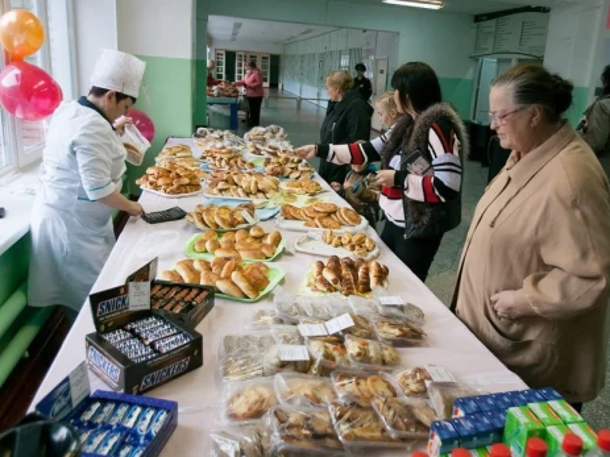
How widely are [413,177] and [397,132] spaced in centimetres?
35

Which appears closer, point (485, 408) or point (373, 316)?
point (485, 408)

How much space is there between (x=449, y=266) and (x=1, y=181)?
3163mm

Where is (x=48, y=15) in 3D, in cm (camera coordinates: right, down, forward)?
(-205, -171, 423)

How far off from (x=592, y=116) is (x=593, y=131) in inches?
4.0

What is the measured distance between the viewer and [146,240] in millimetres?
2048

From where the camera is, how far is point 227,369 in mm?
1163

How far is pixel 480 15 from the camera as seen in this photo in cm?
961

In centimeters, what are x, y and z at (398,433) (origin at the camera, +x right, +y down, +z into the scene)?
(18, 39, 94)

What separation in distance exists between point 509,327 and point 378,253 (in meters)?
0.71

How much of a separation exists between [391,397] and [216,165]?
9.19 ft

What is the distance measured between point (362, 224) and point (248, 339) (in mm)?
1175

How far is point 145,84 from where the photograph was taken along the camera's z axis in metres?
5.07

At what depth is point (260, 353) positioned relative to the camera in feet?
3.96

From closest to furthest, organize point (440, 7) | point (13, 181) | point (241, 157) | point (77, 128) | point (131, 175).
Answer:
point (77, 128) → point (13, 181) → point (241, 157) → point (131, 175) → point (440, 7)

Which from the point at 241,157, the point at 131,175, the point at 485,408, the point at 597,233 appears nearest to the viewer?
the point at 485,408

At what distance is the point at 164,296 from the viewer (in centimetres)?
145

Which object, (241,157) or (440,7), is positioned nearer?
(241,157)

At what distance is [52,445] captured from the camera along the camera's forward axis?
0.63m

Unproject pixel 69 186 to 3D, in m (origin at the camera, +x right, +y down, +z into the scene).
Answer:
(-1.02, -0.18, 2.30)

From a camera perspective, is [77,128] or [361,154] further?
[361,154]

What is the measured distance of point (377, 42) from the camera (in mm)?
11269

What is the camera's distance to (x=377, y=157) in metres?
2.88
